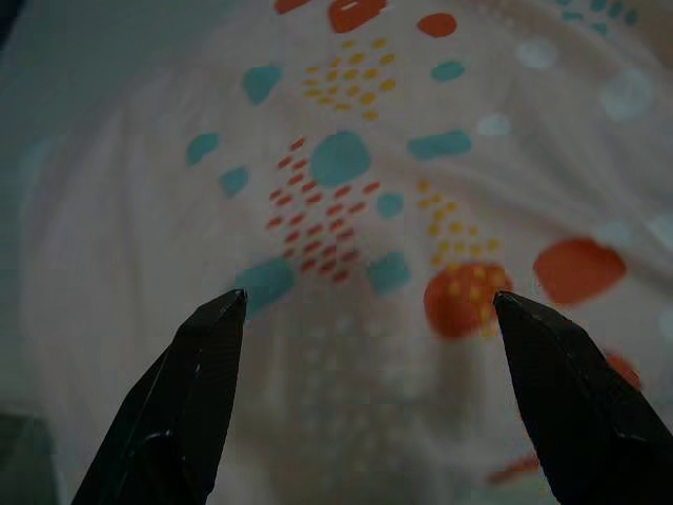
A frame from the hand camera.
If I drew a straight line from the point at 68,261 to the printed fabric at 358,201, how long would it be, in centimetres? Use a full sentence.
Measured point to point, the point at 68,261 and the printed fabric at 358,201 are 17.3cm apart.
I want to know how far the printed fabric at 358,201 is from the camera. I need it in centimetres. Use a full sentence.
From where the picture was taken, the printed fabric at 358,201 is about 19.3cm away.
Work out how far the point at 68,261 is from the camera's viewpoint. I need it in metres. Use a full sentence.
The point at 68,261 is at a depth of 0.244m.
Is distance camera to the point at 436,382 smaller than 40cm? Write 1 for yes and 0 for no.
1
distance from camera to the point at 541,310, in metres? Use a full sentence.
The distance from the camera to the point at 541,310 is 0.096m.
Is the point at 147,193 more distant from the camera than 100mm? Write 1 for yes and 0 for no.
1
